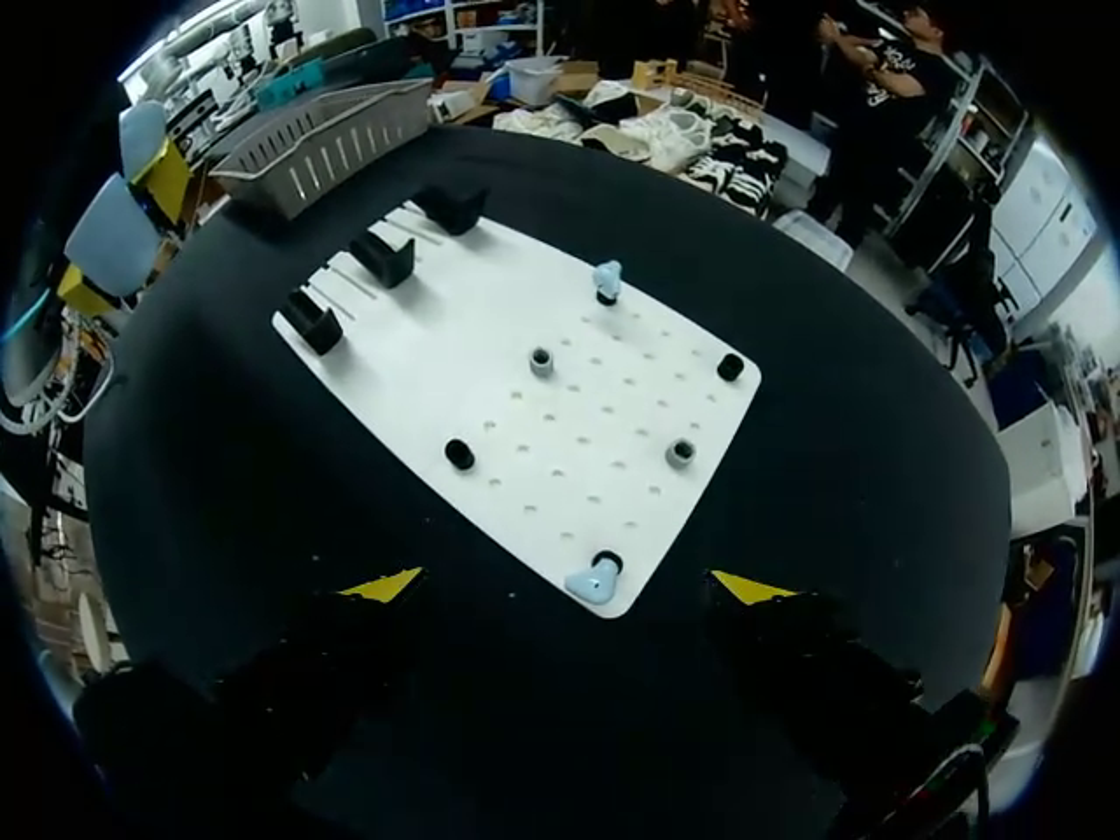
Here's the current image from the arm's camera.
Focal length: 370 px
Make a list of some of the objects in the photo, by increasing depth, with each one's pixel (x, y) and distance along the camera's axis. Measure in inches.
1. light blue plastic part: [595, 585], 4.7 in
2. black plastic holder: [319, 328], 6.2 in
3. light blue plastic part: [606, 277], 6.6 in
4. white pegboard: [566, 426], 6.9 in
5. black plastic holder: [389, 266], 7.1 in
6. black plastic holder: [455, 216], 7.8 in
7. white plastic bin: [798, 224], 41.5 in

